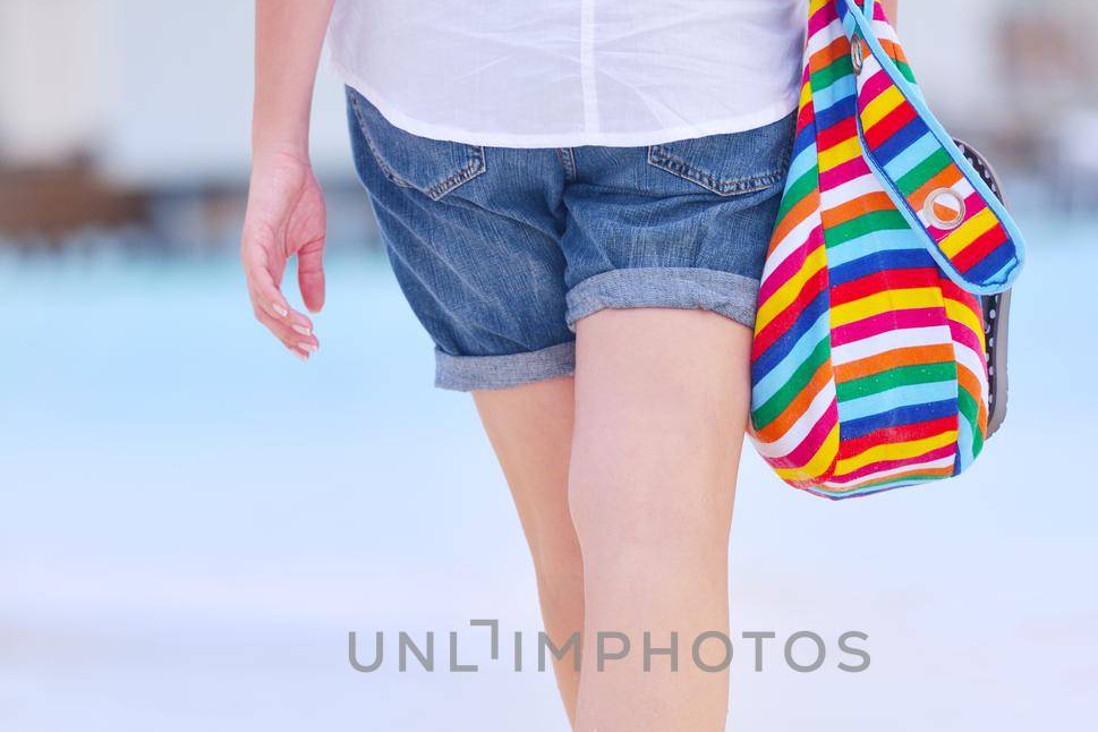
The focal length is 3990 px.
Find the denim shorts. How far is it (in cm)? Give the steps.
Location: (565, 235)
Edge pixels: (388, 249), (776, 216)
Span in the image = sqrt((776 - 388)^2 + (249 - 216)^2) = 389 px
Physical span: about 34.0 cm
Distance = focal length * physical span / span in the image = 3990 * 34.0 / 389 = 348.7 cm
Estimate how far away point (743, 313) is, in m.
3.45
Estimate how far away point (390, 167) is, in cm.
354.2
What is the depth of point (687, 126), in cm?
341.9
